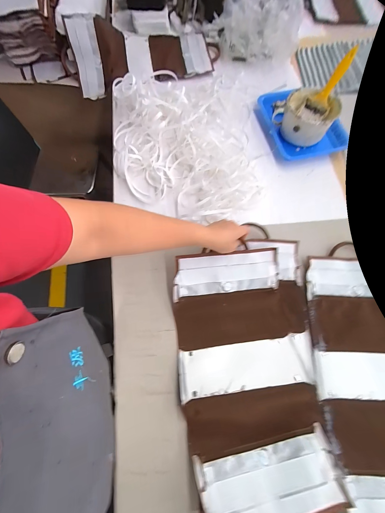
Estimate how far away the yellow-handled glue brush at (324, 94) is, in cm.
55.4
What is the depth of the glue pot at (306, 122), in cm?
60.9
